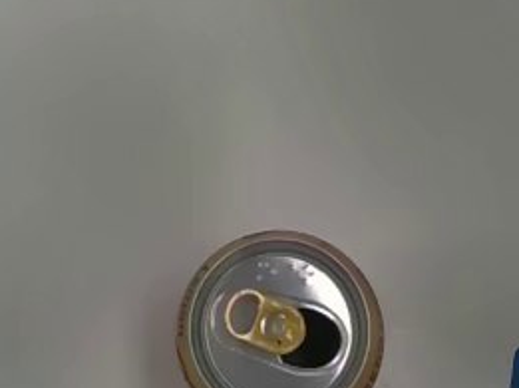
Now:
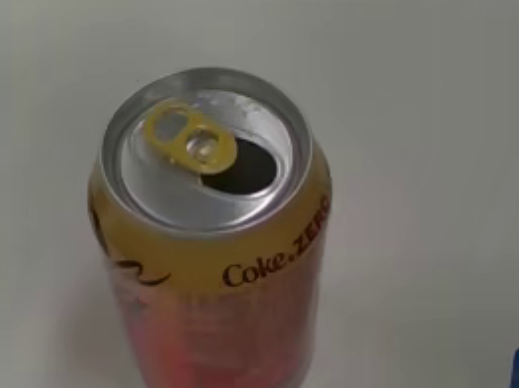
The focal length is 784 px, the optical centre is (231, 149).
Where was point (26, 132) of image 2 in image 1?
[54, 166]
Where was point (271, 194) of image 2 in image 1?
[341, 361]
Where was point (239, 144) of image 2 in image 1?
[304, 315]
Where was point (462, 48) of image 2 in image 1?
[451, 4]
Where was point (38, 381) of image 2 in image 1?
out of view
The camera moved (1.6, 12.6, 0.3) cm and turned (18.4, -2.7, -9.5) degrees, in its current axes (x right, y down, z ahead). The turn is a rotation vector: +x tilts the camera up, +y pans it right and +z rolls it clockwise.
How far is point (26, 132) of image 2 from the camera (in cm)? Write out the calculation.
Same point in image 1: (54, 166)
Lens distortion: small
With the camera's turn undone = (54, 166) rotated by (-18.4, 2.7, 9.5) degrees = (62, 397)
Disparity in y = 397 - 132 = 265 px
Pixels from centre = 397 - 149 = 248 px
Depth = (focal length * move down - pixels from centre * move ahead) / disparity = (784 * 12.6 - 248 * 0.3) / 265 = (9878.4 - 74.4) / 265 = 9804 / 265 = 37.0 cm
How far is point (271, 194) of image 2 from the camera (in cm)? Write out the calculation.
Same point in image 1: (341, 361)
Lens distortion: small
With the camera's turn undone = (341, 361) rotated by (-18.4, 2.7, 9.5) degrees = (334, 693)
Disparity in y = 693 - 194 = 499 px
Pixels from centre = 693 - 149 = 544 px
Depth = (focal length * move down - pixels from centre * move ahead) / disparity = (784 * 12.6 - 544 * 0.3) / 499 = (9878.4 - 163.2) / 499 = 9715.2 / 499 = 19.5 cm
